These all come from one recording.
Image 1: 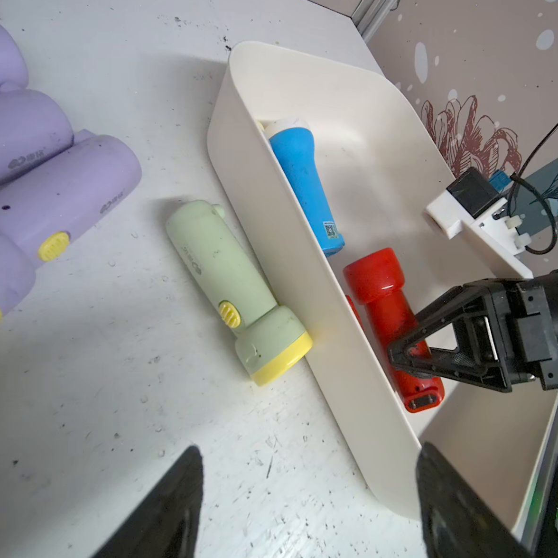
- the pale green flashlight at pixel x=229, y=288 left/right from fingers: Left by 5.0 centimeters.
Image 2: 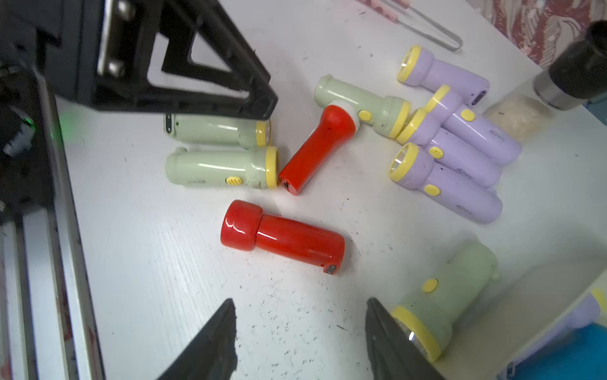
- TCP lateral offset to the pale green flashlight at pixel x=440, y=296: Right by 12.7 centimeters.
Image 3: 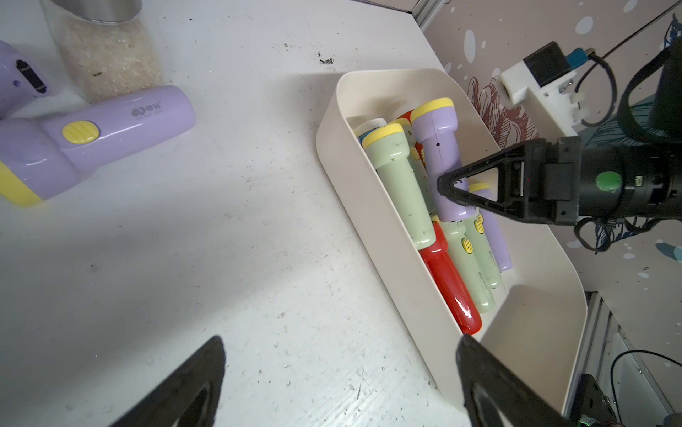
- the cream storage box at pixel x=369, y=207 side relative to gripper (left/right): Right.
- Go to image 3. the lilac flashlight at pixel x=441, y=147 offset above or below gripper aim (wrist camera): Up by 2.7 centimeters.
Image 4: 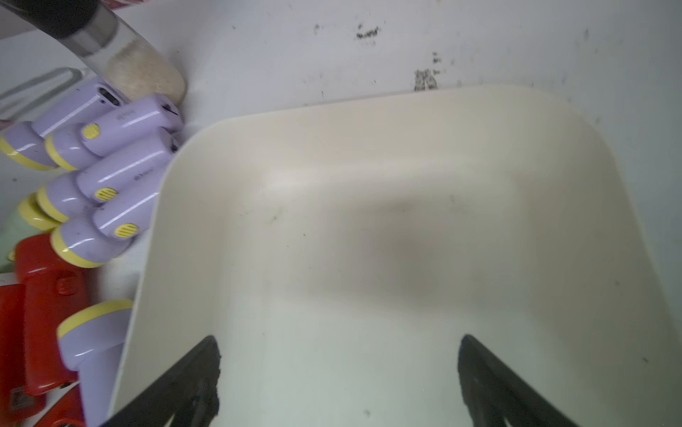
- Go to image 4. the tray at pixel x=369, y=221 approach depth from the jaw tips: 11.4 centimeters.
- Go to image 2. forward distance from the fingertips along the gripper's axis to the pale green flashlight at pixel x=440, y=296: 7.3 centimeters.
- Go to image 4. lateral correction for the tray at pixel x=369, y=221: Right.
